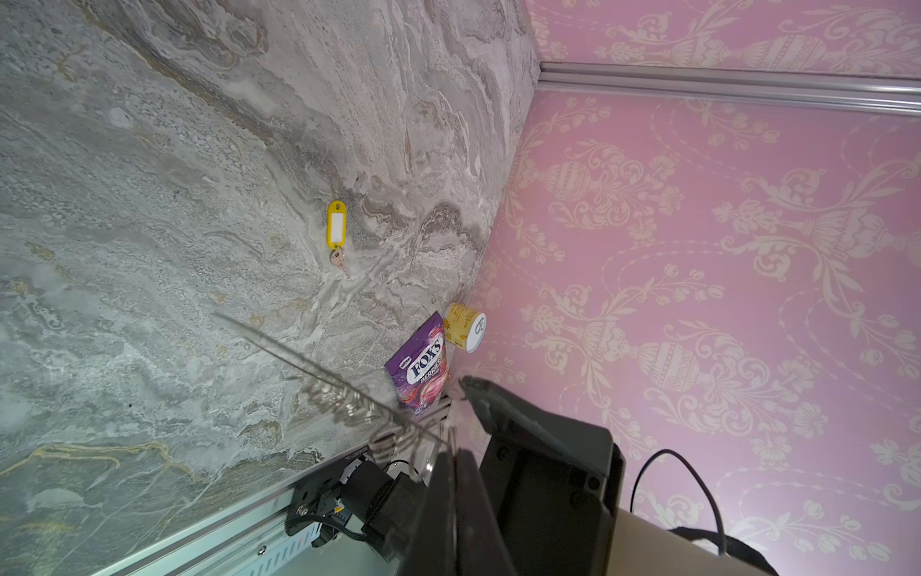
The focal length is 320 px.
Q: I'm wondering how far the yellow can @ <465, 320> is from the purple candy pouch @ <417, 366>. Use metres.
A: 0.118 m
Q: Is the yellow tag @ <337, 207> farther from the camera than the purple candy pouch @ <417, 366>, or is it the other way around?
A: The purple candy pouch
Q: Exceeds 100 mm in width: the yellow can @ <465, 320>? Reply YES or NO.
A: NO
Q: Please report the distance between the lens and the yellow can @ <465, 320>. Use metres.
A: 0.593 m
